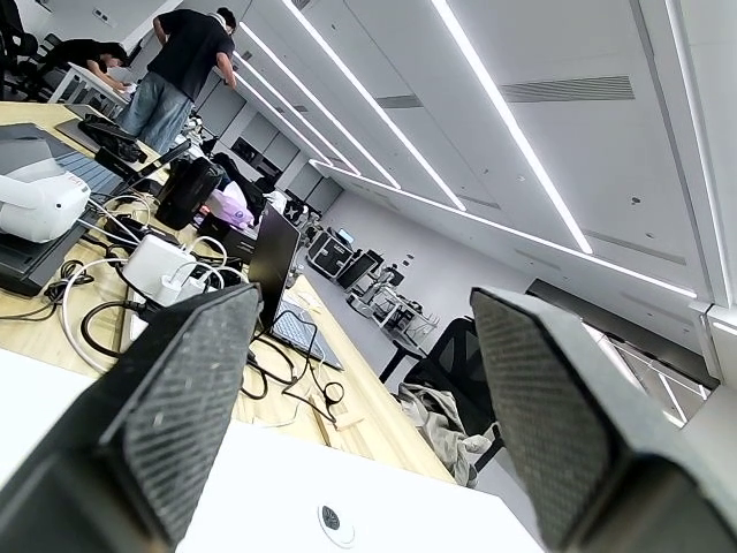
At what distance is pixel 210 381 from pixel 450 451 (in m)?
1.51

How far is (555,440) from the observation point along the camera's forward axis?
0.204 feet

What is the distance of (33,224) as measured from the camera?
379mm

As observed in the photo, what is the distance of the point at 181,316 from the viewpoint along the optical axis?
7.1 cm

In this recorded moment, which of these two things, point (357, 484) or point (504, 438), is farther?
point (357, 484)

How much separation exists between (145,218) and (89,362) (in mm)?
630

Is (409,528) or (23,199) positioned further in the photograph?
(409,528)

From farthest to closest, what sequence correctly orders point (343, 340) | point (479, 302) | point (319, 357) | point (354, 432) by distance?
point (343, 340) → point (319, 357) → point (354, 432) → point (479, 302)

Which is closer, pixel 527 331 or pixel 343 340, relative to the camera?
pixel 527 331

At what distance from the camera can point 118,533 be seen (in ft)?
0.17

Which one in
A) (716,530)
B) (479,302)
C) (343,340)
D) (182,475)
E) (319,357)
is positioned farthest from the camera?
(343,340)

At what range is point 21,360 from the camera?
307 mm

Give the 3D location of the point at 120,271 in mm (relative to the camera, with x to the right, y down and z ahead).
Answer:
(-340, -19, 484)

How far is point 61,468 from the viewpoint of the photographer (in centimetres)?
4.4

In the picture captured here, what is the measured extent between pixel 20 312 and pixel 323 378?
1.714 feet

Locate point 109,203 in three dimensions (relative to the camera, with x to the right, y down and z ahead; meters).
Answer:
(-0.582, -0.185, 0.794)

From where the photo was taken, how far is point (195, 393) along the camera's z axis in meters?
0.07

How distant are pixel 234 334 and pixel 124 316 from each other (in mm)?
460

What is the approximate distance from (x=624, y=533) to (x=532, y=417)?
2.2cm

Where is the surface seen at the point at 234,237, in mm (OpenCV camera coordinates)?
(-410, -147, 1083)

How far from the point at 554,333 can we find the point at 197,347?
0.07 metres

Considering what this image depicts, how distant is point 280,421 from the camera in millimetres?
525

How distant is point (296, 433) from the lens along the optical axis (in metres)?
0.53
